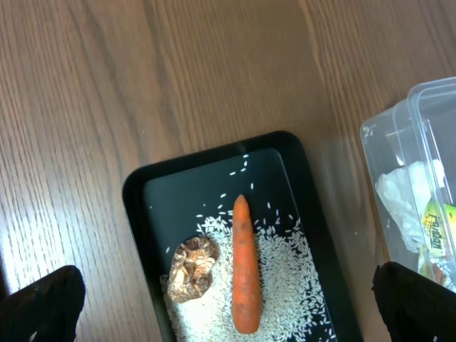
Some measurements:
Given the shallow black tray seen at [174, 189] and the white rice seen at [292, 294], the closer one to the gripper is the shallow black tray.
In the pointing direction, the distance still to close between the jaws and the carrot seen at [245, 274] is 162 mm.
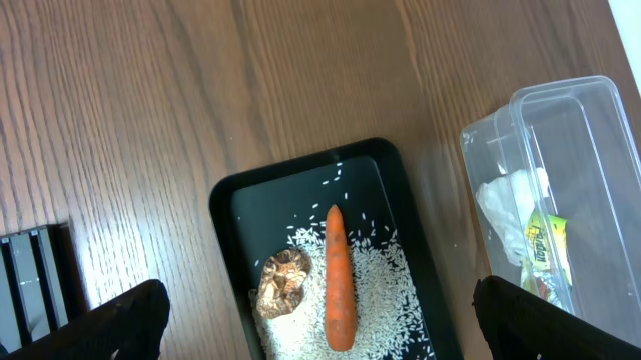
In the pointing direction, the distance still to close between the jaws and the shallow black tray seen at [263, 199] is 212 mm.
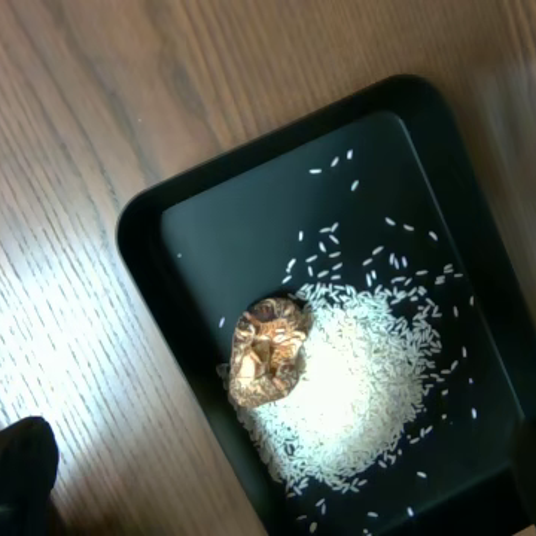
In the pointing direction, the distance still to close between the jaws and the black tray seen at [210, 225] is 196 mm.
